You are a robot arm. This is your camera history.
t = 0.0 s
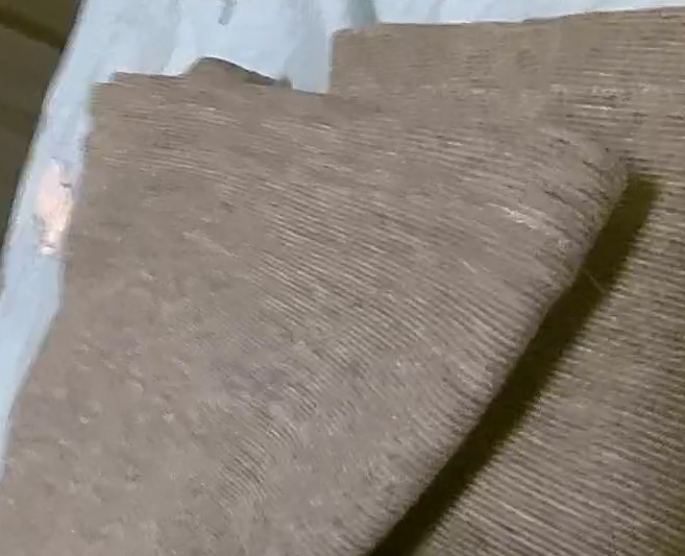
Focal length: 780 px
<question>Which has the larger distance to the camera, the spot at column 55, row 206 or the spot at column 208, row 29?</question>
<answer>For the spot at column 55, row 206 versus the spot at column 208, row 29, the deeper object is the spot at column 55, row 206.</answer>
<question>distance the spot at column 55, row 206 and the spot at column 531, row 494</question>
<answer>The segment joining the spot at column 55, row 206 and the spot at column 531, row 494 has a length of 0.340 m.</answer>
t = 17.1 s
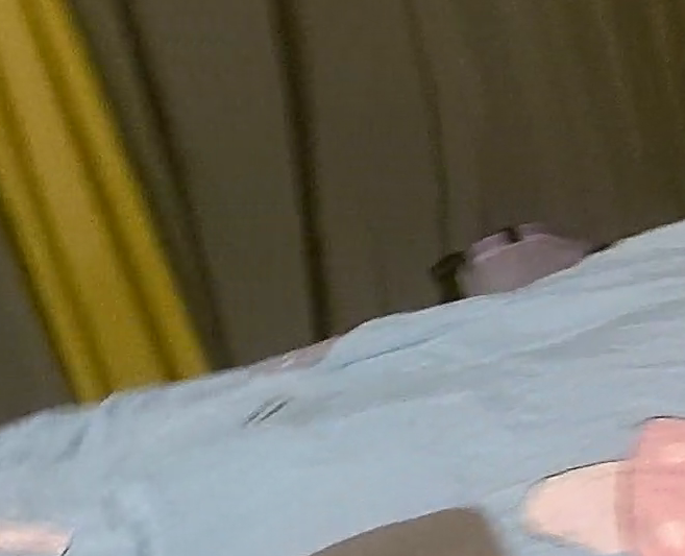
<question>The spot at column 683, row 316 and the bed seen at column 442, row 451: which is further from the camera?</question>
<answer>Between the spot at column 683, row 316 and the bed seen at column 442, row 451, the more distant from the lens is the spot at column 683, row 316.</answer>
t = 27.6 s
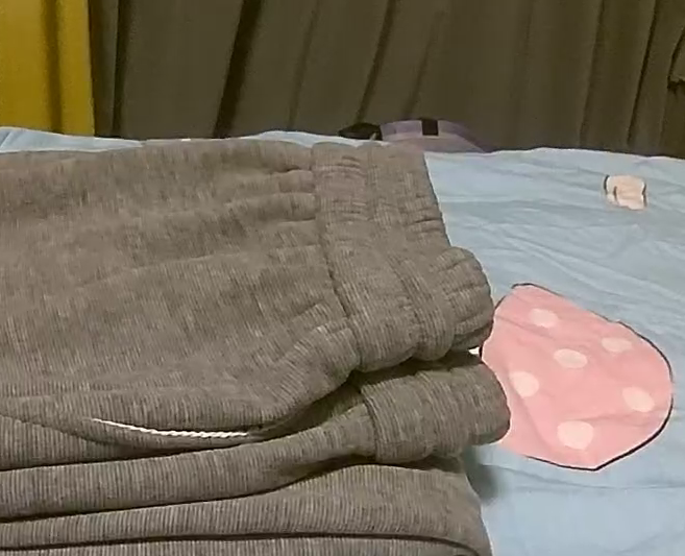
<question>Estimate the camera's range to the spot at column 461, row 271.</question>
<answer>In camera coordinates, the spot at column 461, row 271 has a depth of 0.263 m.</answer>
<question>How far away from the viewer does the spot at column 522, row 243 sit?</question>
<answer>The camera is separated from the spot at column 522, row 243 by 0.482 m.</answer>
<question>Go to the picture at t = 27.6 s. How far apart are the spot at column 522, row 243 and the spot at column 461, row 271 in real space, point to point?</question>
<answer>A straight line from the spot at column 522, row 243 to the spot at column 461, row 271 would be 0.231 m long.</answer>
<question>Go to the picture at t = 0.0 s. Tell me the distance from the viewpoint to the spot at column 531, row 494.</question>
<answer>From the look of it, the spot at column 531, row 494 is 0.117 m from the camera.</answer>
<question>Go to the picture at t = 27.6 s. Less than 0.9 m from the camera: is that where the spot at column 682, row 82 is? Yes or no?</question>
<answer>No.</answer>
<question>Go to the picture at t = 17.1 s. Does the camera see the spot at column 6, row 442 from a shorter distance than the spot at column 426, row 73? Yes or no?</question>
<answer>Yes.</answer>
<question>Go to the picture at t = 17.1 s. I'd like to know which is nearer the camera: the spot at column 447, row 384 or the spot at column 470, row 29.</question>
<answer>Between the spot at column 470, row 29 and the spot at column 447, row 384, the nearer to the camera turns out to be the spot at column 447, row 384.</answer>
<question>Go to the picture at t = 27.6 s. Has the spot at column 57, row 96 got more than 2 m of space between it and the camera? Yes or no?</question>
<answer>No.</answer>
